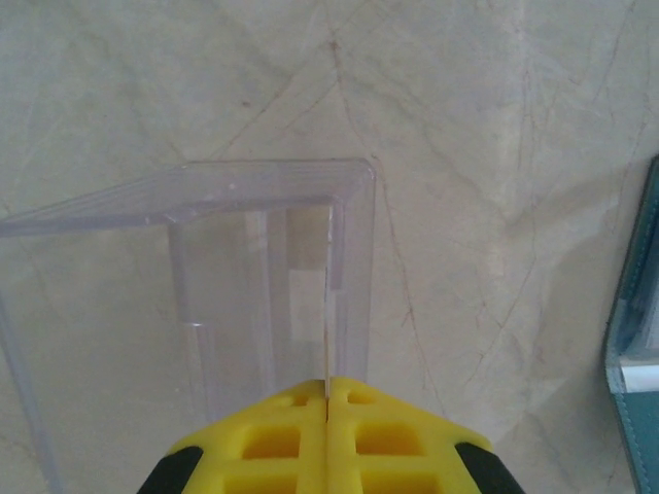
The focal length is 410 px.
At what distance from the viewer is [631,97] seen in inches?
5.34

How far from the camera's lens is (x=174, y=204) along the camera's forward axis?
0.428 feet

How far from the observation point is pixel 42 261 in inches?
5.24

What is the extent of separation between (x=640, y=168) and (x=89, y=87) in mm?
187

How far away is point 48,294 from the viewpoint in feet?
0.45

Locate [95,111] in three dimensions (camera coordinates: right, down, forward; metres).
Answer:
(-0.068, -0.041, 0.120)

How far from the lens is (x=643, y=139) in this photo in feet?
0.46

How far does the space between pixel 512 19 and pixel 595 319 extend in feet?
0.40

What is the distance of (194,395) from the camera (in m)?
0.16

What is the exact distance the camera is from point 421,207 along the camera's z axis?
0.463 feet

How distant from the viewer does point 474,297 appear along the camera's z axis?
15.6cm

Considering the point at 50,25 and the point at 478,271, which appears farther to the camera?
the point at 478,271

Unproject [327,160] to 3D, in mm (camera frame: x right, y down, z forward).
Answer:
(1, -29, 132)

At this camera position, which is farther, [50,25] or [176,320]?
[176,320]

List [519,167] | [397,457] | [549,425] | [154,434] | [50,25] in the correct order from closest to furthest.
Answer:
[397,457] → [50,25] → [519,167] → [154,434] → [549,425]

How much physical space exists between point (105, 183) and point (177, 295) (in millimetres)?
44

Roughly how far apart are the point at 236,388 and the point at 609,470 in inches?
7.41

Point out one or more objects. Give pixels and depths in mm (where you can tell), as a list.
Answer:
- thin pale card [327, 309]: 147 mm
- clear plastic box [257, 278]
